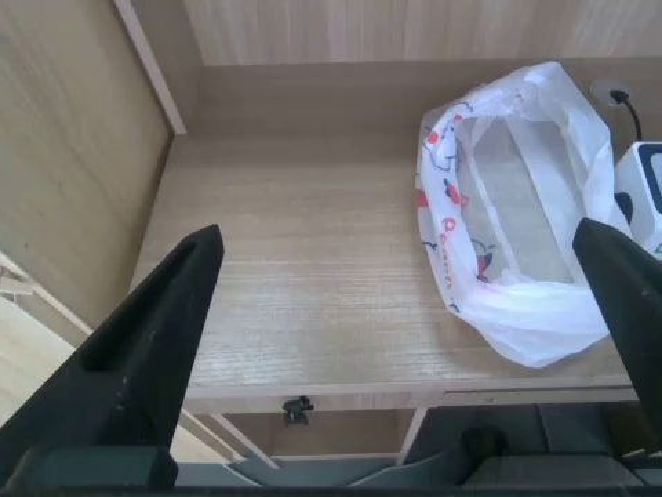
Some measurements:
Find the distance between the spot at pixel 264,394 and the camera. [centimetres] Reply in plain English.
The depth at the spot at pixel 264,394 is 42.1 cm.
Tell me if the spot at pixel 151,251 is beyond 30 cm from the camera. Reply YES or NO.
YES
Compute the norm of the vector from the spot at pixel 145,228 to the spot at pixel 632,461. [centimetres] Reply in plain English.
The direct distance between the spot at pixel 145,228 and the spot at pixel 632,461 works out to 110.2 cm.
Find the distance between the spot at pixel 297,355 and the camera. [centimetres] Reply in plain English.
Measured from the camera, the spot at pixel 297,355 is 42.7 cm away.
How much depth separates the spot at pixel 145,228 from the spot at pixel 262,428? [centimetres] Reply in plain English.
The camera's distance to the spot at pixel 262,428 is greater than its distance to the spot at pixel 145,228 by 31.3 cm.
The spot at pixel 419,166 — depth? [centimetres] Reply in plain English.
In camera coordinates, the spot at pixel 419,166 has a depth of 47.9 cm.
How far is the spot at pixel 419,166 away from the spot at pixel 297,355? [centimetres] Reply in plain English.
A string stretched from the spot at pixel 419,166 to the spot at pixel 297,355 would measure 22.9 cm.
